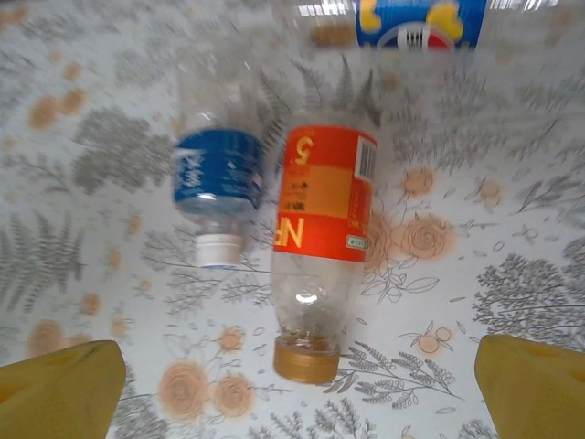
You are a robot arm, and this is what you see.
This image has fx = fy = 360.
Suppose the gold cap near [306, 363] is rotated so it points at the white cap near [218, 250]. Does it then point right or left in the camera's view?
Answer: Left.
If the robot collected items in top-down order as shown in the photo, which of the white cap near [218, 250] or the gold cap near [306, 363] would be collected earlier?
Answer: The white cap.
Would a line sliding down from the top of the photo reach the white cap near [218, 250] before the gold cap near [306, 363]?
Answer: Yes.
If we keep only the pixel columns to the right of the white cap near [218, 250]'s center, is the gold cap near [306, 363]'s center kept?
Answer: Yes.
